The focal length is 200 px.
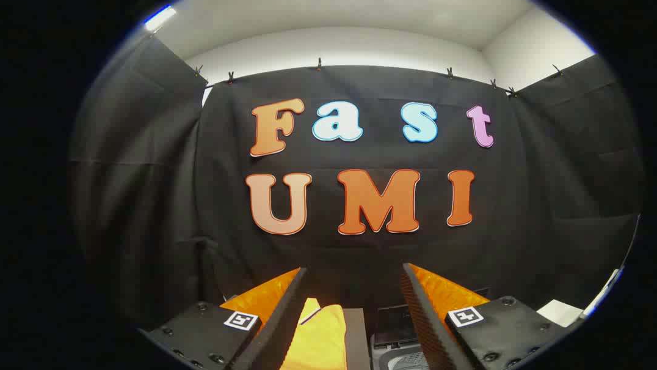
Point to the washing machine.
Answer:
(402, 367)

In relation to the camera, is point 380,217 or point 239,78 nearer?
point 380,217

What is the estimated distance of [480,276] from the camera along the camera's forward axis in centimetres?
80.5

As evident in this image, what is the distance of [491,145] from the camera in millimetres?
857

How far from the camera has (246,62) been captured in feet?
3.35

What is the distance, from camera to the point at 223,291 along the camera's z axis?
808 mm

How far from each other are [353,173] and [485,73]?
1487 millimetres

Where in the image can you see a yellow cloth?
[320, 342]

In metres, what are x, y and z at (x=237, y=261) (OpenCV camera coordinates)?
(-0.504, 0.464, 0.905)

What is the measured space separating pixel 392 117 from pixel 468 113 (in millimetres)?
511

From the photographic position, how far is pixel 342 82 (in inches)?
37.41

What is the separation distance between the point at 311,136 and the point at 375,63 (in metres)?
0.69

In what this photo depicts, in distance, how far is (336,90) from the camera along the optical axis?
3.108 feet

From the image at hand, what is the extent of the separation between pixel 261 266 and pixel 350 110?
103.1cm

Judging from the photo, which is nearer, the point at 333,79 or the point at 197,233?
the point at 197,233

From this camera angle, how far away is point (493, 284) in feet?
2.58

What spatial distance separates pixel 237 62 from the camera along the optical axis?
1.03 meters

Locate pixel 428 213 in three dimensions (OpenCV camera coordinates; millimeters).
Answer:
(476, 161, 852)
